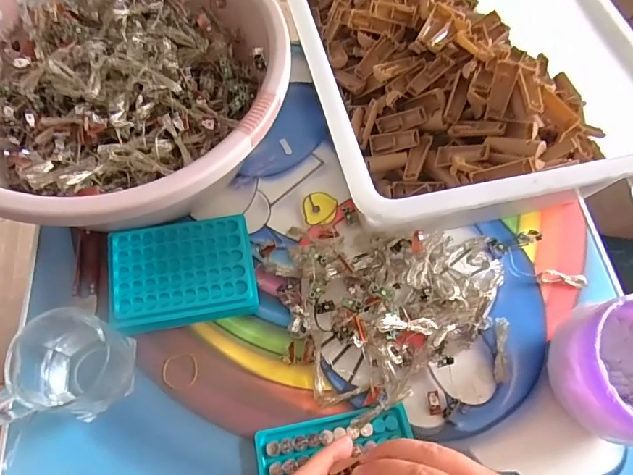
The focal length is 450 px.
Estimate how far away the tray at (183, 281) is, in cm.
42.1
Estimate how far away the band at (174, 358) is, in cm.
40.5
